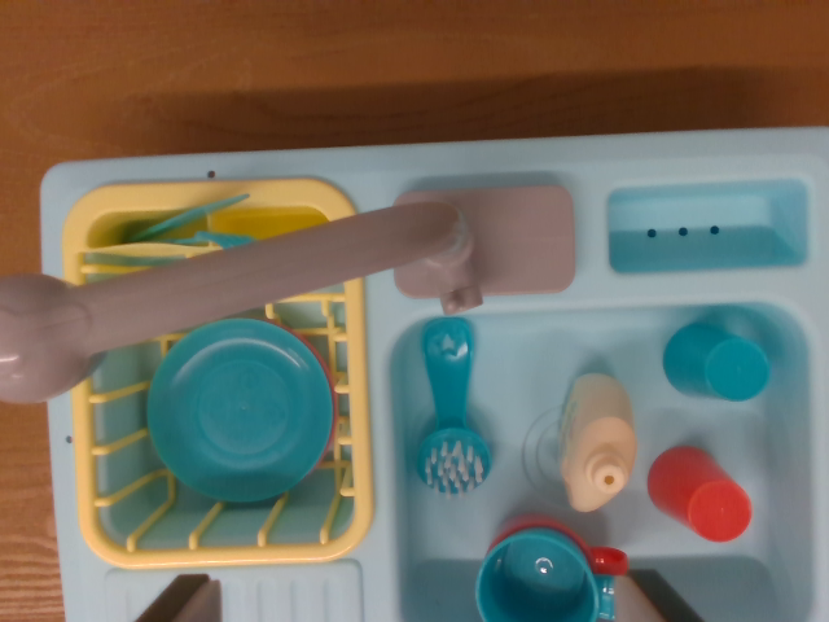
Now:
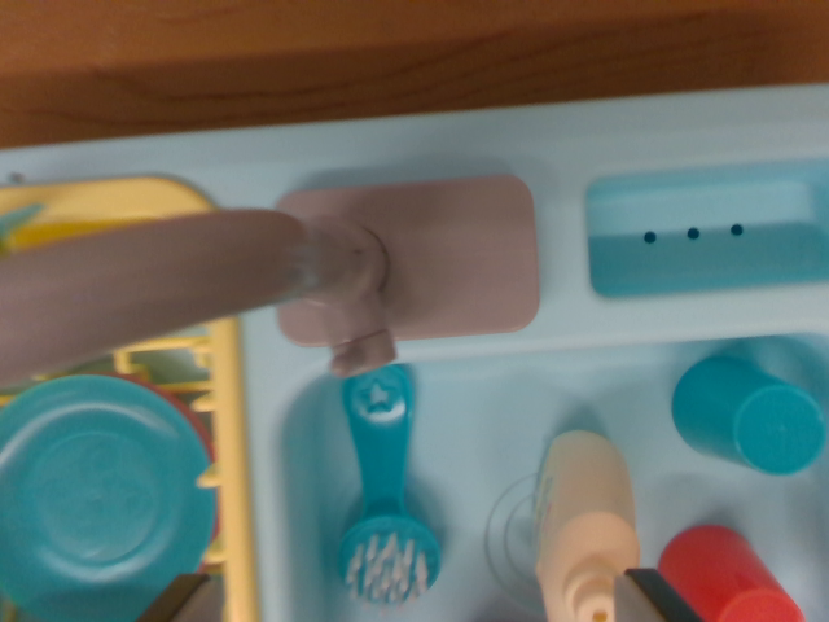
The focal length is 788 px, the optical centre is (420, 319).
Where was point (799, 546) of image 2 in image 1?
[754, 463]
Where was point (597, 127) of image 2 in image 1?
[618, 155]
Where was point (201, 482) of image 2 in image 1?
[336, 389]
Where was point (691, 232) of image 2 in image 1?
[681, 231]
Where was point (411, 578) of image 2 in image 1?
[470, 472]
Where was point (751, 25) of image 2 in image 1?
[734, 77]
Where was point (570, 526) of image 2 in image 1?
[590, 427]
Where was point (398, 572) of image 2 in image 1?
[462, 467]
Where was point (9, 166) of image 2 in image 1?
[206, 167]
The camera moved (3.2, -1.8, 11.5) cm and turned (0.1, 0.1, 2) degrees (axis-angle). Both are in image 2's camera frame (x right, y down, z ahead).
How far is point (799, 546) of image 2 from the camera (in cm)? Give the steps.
Same point in image 1: (754, 463)
Lens distortion: small
With the camera's turn undone = (754, 463) rotated by (-0.1, -0.1, -2) degrees = (757, 453)
Disparity in y = 453 - 546 = -93 px
Pixels from centre = 453 - 319 = 134 px
Depth = (focal length * move down - pixels from centre * move ahead) / disparity = (788 * (-1.8) - 134 * 11.5) / (-93) = (-1418.4 - 1541) / (-93) = -2959.4 / (-93) = 31.8 cm
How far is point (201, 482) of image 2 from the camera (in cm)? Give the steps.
Same point in image 1: (336, 389)
Lens distortion: small
With the camera's turn undone = (336, 389) rotated by (-0.1, -0.1, -2) degrees = (337, 393)
Disparity in x = 337 - 201 = 136 px
Pixels from centre = 337 - 420 = -83 px
Depth = (focal length * move right - pixels from centre * move ahead) / disparity = (788 * 3.2 - (-83) * 11.5) / 136 = (2521.6 - (-954.5)) / 136 = 3476.1 / 136 = 25.6 cm
